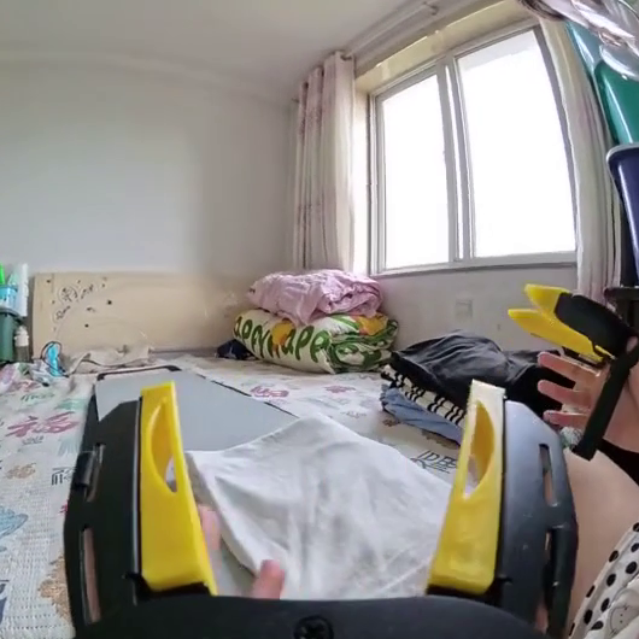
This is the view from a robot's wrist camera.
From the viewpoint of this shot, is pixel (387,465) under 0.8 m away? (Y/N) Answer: Y
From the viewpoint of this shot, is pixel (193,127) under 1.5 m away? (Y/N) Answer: N
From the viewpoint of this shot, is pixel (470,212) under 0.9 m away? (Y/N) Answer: N
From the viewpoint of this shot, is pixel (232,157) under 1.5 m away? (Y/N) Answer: N
